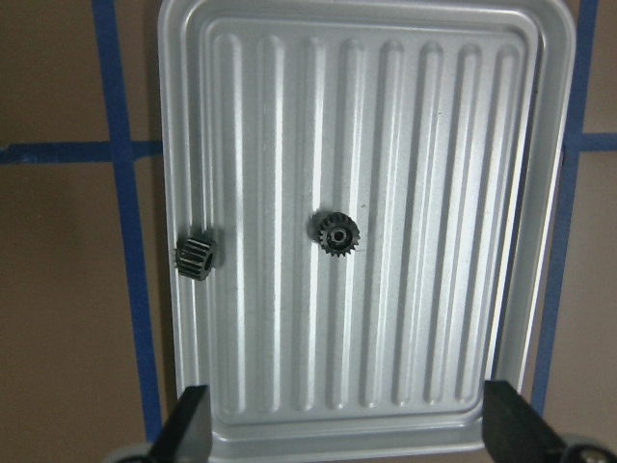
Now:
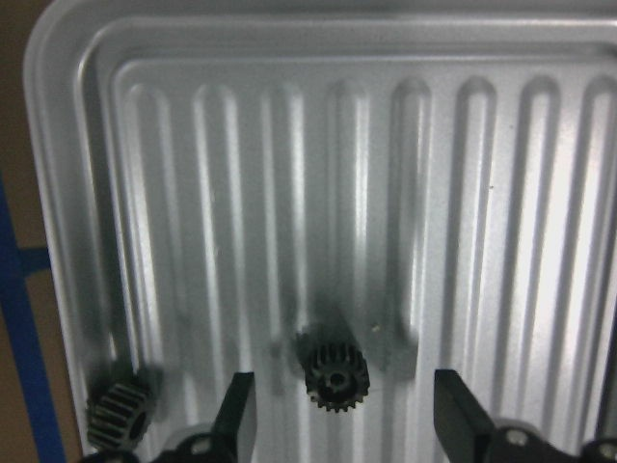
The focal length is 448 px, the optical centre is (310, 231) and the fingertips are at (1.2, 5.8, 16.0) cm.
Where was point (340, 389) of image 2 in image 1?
[341, 242]
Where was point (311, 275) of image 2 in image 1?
[324, 167]
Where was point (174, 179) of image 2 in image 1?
[240, 98]
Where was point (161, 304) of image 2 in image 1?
[225, 184]
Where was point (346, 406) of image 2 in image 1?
[344, 252]
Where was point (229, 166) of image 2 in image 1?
[276, 91]
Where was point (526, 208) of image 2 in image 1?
[461, 128]
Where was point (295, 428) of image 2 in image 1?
[308, 275]
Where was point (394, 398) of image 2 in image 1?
[374, 256]
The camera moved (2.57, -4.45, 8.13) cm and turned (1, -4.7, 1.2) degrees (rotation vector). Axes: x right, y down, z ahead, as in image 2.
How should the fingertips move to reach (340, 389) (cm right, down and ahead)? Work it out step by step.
Same point in image 1: (341, 242)
Lens distortion: small
Without the rotation = (341, 242) rotated by (-1, 4.7, -1.2) degrees = (379, 249)
Shift in y = 249 − 389 = -140 px
Pixels from centre = 249 − 231 = 18 px
Depth = (focal length × move down − pixels from centre × move ahead) ÷ shift = (448 × (-4.45) − 18 × 8.13) ÷ (-140) = (-1993.6 − 146.34) ÷ (-140) = -2139.94 ÷ (-140) = 15.3 cm
Right of the camera = (x − centre x) × depth ÷ focal length = (340 − 310) × 15.3 ÷ 448 = 1.0 cm
Down from the camera = (y − centre y) × depth ÷ focal length = (389 − 231) × 15.3 ÷ 448 = 5.4 cm
Offset = (right, down, depth) − fingertips = (1.0, 5.4, 15.3) − (1.2, 5.8, 16.0) = (-0.2, -0.4, -0.7) cm
Between the fingers? yes
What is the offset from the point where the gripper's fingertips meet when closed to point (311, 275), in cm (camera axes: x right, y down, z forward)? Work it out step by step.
Same point in image 1: (324, 167)
Lens distortion: small
Without the rotation = (324, 167) rotated by (-1, 4.7, -1.2) degrees = (360, 174)
Shift in y = 174 − 275 = -101 px
Pixels from centre = 174 − 231 = -57 px
Depth = (focal length × move down − pixels from centre × move ahead) ÷ shift = (448 × (-4.45) − (-57) × 8.13) ÷ (-101) = (-1993.6 − (-463.41)) ÷ (-101) = -1530.19 ÷ (-101) = 15.2 cm
Right of the camera = (x − centre x) × depth ÷ focal length = (311 − 310) × 15.2 ÷ 448 = 0.0 cm
Down from the camera = (y − centre y) × depth ÷ focal length = (275 − 231) × 15.2 ÷ 448 = 1.5 cm
Offset = (right, down, depth) − fingertips = (0.0, 1.5, 15.2) − (1.2, 5.8, 16.0) = (-1.2, -4.3, -0.8) cm
Between the fingers? no
